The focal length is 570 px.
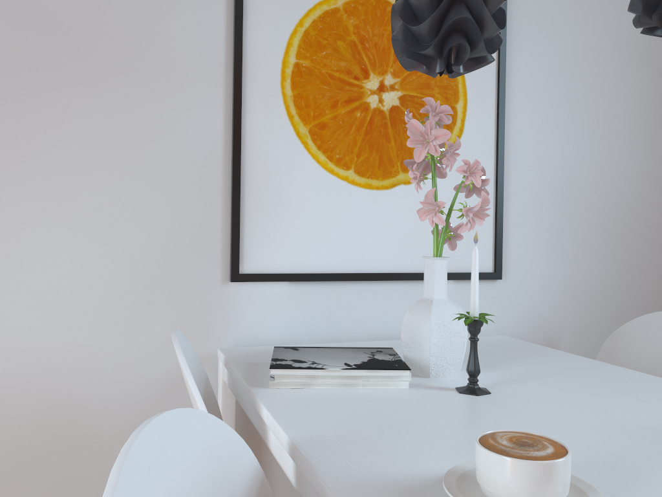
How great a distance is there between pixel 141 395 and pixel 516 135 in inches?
50.2

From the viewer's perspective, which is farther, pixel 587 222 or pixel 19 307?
pixel 587 222

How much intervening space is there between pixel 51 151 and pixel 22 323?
1.31ft

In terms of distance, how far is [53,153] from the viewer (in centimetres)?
132

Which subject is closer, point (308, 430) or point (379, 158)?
point (308, 430)

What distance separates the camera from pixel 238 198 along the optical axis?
4.72ft

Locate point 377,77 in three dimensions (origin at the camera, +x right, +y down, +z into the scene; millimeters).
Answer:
(174, -446, 1560)

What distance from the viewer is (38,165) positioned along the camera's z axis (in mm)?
1314

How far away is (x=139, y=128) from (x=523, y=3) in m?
1.18

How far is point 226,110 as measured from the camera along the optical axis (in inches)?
56.9

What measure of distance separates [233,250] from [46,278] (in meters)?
0.44

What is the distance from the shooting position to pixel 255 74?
4.78 feet

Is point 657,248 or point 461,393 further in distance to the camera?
point 657,248

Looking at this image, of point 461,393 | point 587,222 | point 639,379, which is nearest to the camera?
point 461,393

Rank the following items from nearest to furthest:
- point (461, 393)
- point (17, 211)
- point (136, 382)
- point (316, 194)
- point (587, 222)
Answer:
point (461, 393) → point (17, 211) → point (136, 382) → point (316, 194) → point (587, 222)

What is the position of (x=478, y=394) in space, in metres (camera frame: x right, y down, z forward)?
(0.29, 0.27, 1.02)

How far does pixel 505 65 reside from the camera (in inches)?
66.0

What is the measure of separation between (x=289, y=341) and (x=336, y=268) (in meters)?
0.23

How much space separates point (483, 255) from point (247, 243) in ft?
2.29

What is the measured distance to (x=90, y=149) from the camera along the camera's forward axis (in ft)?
4.42

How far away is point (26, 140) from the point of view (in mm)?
1306

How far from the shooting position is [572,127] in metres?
1.77

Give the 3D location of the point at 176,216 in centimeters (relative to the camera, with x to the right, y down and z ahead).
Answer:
(-34, -6, 141)
